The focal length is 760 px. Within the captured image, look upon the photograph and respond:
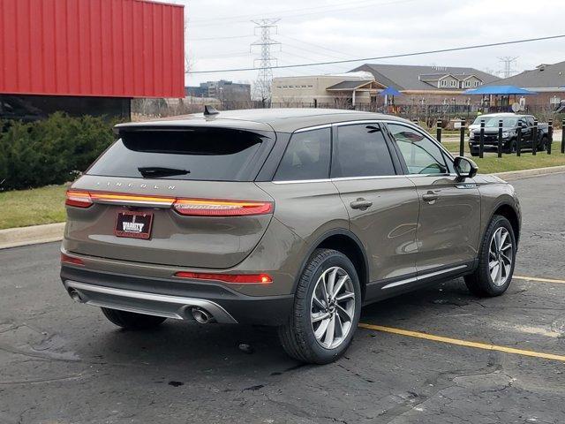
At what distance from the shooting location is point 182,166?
16.1 ft

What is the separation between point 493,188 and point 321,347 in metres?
2.83

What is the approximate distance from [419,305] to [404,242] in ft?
4.14

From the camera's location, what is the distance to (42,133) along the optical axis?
14977mm

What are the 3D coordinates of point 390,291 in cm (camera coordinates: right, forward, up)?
(82, 576, -60)

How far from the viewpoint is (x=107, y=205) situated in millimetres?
4945

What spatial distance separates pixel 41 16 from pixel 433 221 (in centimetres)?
1551

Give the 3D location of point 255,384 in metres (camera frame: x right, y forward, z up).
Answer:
(-0.17, 4.79, -1.09)

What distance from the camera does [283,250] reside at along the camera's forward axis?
470 centimetres

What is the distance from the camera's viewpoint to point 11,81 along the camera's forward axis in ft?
61.7

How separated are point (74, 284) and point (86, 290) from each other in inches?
4.9

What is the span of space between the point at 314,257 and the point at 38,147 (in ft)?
34.7

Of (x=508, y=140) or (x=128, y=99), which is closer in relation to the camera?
(x=128, y=99)

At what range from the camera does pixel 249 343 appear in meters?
5.67

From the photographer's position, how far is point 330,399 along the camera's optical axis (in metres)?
4.54

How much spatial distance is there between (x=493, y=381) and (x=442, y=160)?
2316 mm

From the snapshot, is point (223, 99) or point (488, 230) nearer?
point (488, 230)

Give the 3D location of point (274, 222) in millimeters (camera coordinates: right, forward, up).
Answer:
(-46, 4660, -62)

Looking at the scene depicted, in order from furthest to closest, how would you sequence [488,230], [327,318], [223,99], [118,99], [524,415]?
1. [223,99]
2. [118,99]
3. [488,230]
4. [327,318]
5. [524,415]

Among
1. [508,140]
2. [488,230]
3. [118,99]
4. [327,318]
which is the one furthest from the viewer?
[508,140]

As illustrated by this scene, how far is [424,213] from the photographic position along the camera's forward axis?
6.06 m

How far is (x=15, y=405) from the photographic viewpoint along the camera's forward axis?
14.6 feet

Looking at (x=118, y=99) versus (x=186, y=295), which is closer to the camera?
(x=186, y=295)
